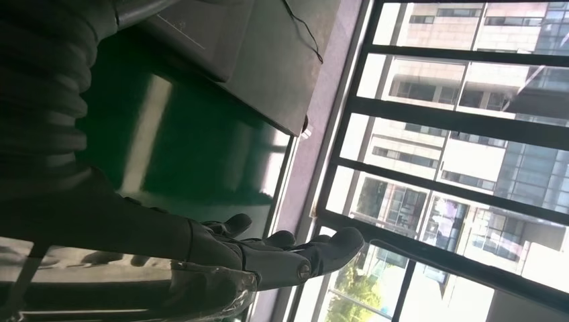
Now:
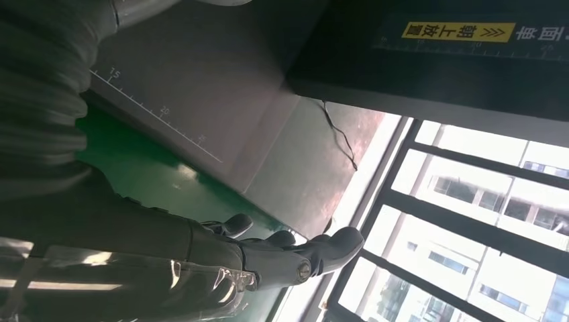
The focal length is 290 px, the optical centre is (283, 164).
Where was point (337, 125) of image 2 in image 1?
[297, 15]
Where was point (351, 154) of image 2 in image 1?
[315, 46]
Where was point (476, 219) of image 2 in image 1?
[436, 108]
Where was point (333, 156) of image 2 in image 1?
[299, 49]
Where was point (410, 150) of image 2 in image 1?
[369, 55]
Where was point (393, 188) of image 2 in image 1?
[359, 95]
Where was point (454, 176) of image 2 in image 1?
[414, 75]
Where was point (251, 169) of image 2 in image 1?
[230, 56]
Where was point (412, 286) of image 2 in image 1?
[389, 180]
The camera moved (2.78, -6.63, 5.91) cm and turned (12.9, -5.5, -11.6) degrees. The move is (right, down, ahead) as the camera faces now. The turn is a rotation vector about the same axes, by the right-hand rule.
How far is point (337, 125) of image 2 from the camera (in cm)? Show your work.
Same point in image 1: (297, 15)
Lens distortion: small
Without the rotation = (297, 15) rotated by (-12.9, 5.5, 11.6) degrees = (344, 96)
Shift in y = 96 − 125 = -29 px
Pixels from centre = 96 − 164 = -68 px
Depth = (focal length × move down − pixels from centre × move ahead) / shift = (290 × (-6.63) − (-68) × 5.91) / (-29) = (-1922.7 − (-401.88)) / (-29) = -1520.82 / (-29) = 52.4 cm
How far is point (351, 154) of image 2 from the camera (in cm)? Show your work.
Same point in image 1: (315, 46)
Lens distortion: small
Without the rotation = (315, 46) rotated by (-12.9, 5.5, 11.6) degrees = (357, 126)
Shift in y = 126 − 154 = -28 px
Pixels from centre = 126 − 164 = -38 px
Depth = (focal length × move down − pixels from centre × move ahead) / shift = (290 × (-6.63) − (-38) × 5.91) / (-28) = (-1922.7 − (-224.58)) / (-28) = -1698.12 / (-28) = 60.6 cm
